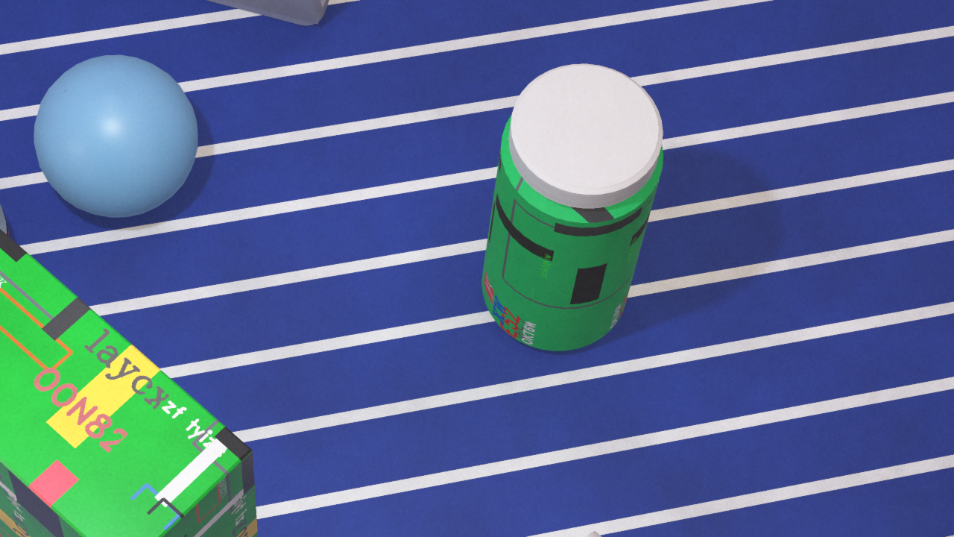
Q: From this vantage point, how far off is the jar located at (571, 205) in inches?
A: 34.9 inches.
Q: Depth to the ball located at (115, 136), please. Report lengths in inches.
A: 37.9 inches.
Q: Would you say pixel (563, 60) lies more than 90 inches from where the camera is? Answer yes or no.
A: No.
Q: If I'm looking through this camera, how far away is pixel (81, 101) in inches?
A: 38.0 inches.
Q: What's the depth of pixel (44, 305) in this frame in inches?
A: 29.8 inches.
Q: Need depth of pixel (797, 124) from the camera. Report lengths in inches.
A: 42.0 inches.
